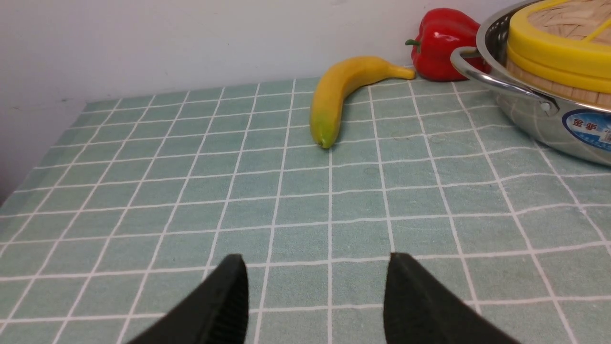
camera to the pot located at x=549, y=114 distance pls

~335 mm

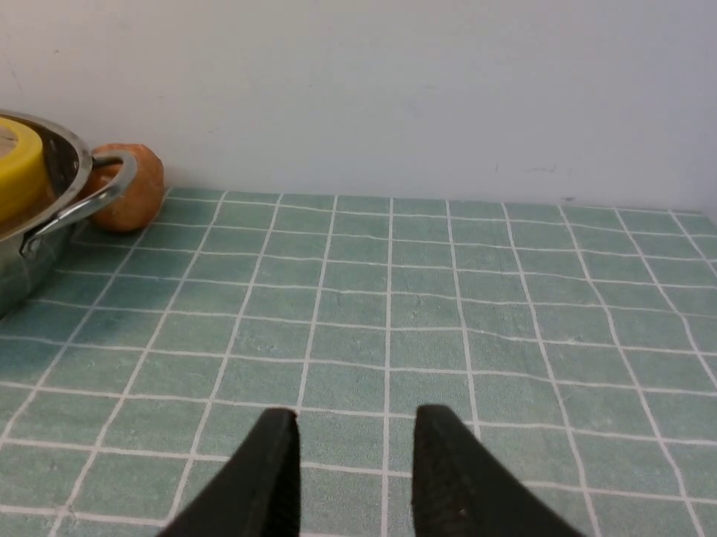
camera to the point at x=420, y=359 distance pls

~391 mm

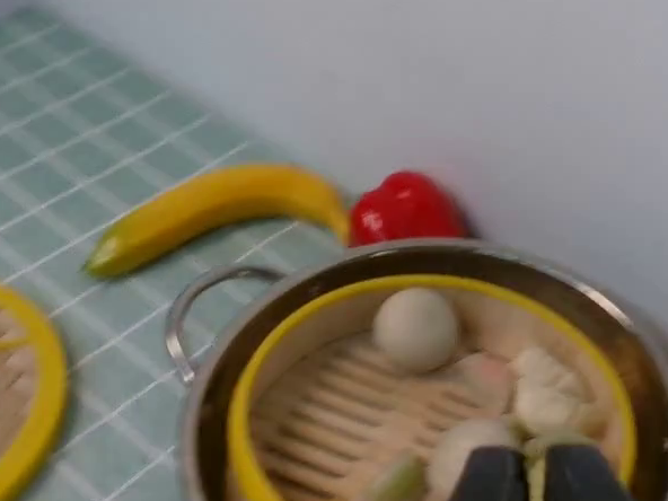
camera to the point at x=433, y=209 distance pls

~644 mm

